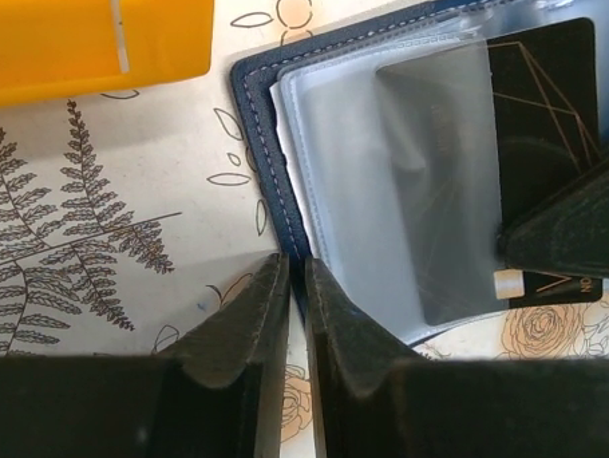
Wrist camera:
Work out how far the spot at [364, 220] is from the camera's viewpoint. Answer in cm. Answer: 15.1
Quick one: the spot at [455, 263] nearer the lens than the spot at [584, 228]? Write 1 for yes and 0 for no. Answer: 0
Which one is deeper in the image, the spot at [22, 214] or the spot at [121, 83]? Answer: spot at [22, 214]
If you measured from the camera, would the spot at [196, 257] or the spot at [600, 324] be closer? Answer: spot at [196, 257]
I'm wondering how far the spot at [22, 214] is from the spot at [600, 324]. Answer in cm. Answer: 20.9
